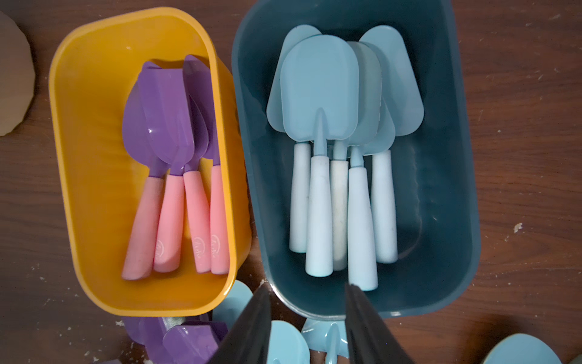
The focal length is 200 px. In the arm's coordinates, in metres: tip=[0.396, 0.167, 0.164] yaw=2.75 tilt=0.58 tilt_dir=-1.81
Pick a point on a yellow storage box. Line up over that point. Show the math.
Yellow storage box: pixel (79, 158)
Spot straight below the gripper: (305, 253)
Offset right in the image ≈ -0.232 m
Offset up in the image ≈ 0.084 m
Image right, in the arm's axes = (cos(yaw), sin(yaw)) = (cos(2.75), sin(2.75)) = (-0.924, 0.382)
Image up, in the arm's axes = (-sin(yaw), cos(yaw)) = (-0.382, -0.924)
Move = offset right * image right + offset up * image up = -0.232 * (-0.924, 0.382) + 0.084 * (-0.382, -0.924) = (0.182, -0.166) m
Goal = tip + move = (0.396, 0.167) + (0.182, -0.166) = (0.578, 0.001) m
Length of the move = sqrt(0.182^2 + (-0.166)^2) = 0.246 m
Lined up before the move (within 0.02 m)? 0.246 >= 0.02, so no
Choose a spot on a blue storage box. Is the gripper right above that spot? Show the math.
Blue storage box: pixel (450, 189)
Spot straight below the gripper: (305, 253)
Offset right in the image ≈ 0.125 m
Offset up in the image ≈ 0.054 m
Image right, in the arm's axes = (cos(yaw), sin(yaw)) = (cos(2.75), sin(2.75)) = (-0.924, 0.382)
Image up, in the arm's axes = (-sin(yaw), cos(yaw)) = (-0.382, -0.924)
Move = offset right * image right + offset up * image up = 0.125 * (-0.924, 0.382) + 0.054 * (-0.382, -0.924) = (-0.136, -0.002) m
Goal = tip + move = (0.396, 0.167) + (-0.136, -0.002) = (0.260, 0.165) m
Length of the move = sqrt((-0.136)^2 + (-0.002)^2) = 0.136 m
Lined up (within 0.02 m)? 0.136 >= 0.02, so no
